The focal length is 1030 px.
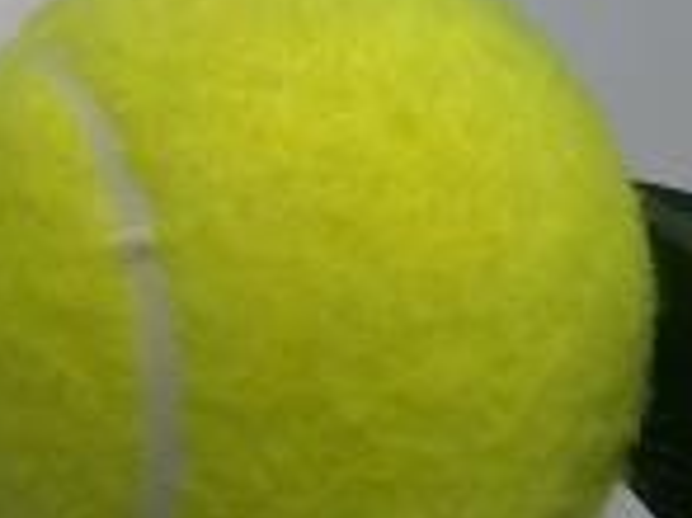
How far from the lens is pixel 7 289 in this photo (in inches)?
2.40

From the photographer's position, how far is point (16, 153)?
0.062 metres

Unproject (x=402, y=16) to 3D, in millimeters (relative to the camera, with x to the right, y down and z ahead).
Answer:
(3, -15, 67)

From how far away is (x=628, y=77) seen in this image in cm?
40.1

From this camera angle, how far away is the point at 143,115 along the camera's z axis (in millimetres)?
61

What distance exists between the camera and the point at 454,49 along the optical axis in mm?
67

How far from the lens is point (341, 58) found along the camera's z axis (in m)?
0.063

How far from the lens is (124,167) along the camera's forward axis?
60mm

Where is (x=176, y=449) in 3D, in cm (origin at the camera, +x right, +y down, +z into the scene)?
(-1.0, 1.2, 6.0)

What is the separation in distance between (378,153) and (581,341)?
19 mm

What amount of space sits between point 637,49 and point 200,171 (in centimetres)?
37.9

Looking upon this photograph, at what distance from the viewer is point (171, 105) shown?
0.061m

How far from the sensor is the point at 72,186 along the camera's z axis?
0.197 feet

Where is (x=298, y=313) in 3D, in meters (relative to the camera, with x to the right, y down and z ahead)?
(-0.003, 0.003, 0.059)
